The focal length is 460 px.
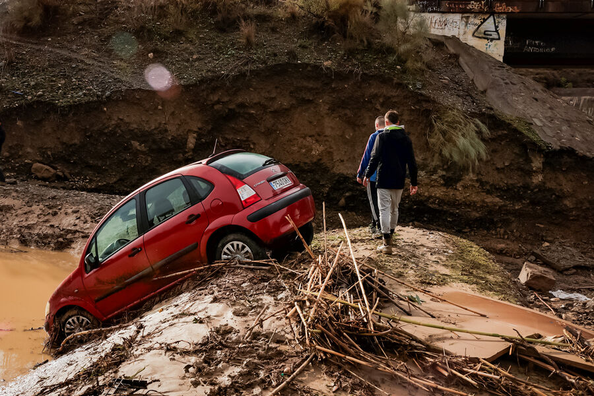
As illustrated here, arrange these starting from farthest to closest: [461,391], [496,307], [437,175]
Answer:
[437,175], [496,307], [461,391]

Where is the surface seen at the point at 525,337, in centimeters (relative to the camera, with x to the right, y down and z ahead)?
(191, 117, 388)

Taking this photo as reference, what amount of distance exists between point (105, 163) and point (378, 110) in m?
8.22

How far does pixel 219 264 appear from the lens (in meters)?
5.26

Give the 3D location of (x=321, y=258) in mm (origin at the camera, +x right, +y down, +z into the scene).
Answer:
(245, 615, 4727)

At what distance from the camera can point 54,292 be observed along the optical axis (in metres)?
6.01

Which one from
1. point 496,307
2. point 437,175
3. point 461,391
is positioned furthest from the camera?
point 437,175

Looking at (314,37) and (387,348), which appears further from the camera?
(314,37)

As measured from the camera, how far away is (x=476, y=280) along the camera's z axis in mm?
6668

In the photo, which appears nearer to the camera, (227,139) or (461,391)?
(461,391)

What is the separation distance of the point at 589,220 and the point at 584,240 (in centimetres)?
60

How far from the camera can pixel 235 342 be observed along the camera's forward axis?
3.81m

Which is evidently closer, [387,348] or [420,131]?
[387,348]

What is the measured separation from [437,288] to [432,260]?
49.9 inches

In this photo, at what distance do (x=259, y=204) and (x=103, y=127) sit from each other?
999 centimetres

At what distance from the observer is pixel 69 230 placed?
31.9 feet

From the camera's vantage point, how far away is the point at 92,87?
13.9 meters

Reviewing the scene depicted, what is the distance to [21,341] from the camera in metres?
6.17

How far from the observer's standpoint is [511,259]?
12.2 metres

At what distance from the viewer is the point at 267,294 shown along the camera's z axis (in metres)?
4.67

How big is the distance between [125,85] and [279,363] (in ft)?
40.6

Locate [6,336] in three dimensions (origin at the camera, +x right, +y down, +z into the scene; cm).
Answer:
(-391, 186, 623)

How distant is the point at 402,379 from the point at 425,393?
0.19m
